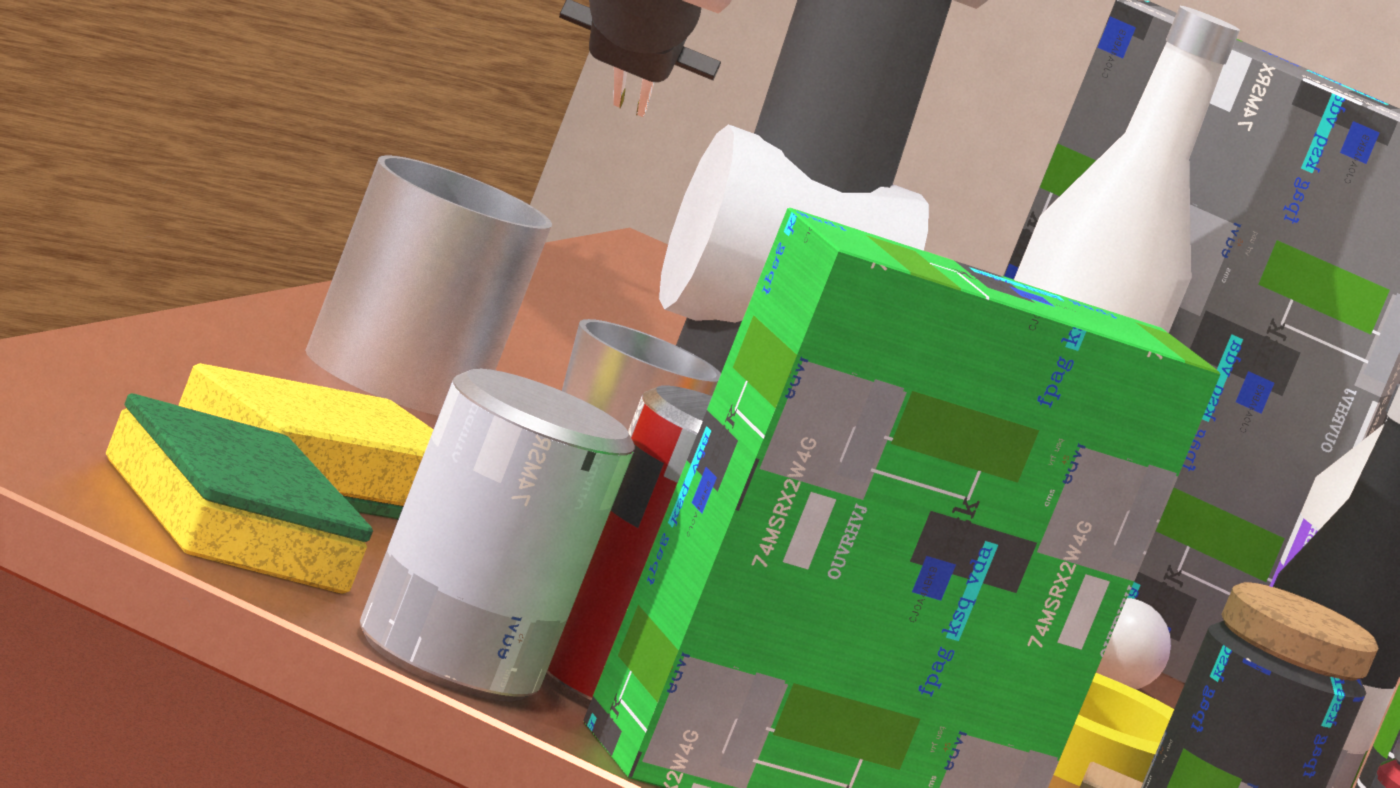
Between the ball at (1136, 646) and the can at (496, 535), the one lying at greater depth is the ball.
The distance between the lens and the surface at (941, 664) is 6.5 feet.
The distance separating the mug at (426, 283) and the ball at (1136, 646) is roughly 1.2 feet.
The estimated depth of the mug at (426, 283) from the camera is 7.9 feet.
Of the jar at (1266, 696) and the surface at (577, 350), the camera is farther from the surface at (577, 350).
